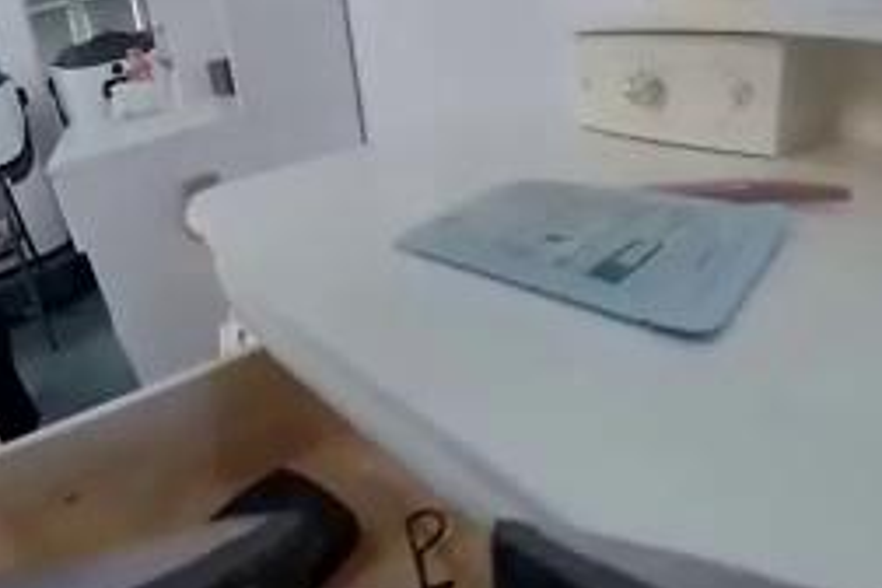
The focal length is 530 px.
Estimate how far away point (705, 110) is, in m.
0.32
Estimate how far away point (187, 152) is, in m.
0.89
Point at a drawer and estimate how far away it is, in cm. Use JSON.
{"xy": [740, 96], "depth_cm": 29.5}
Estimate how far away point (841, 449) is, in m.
0.10
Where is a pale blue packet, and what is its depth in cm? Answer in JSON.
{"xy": [638, 257], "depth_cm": 19.5}
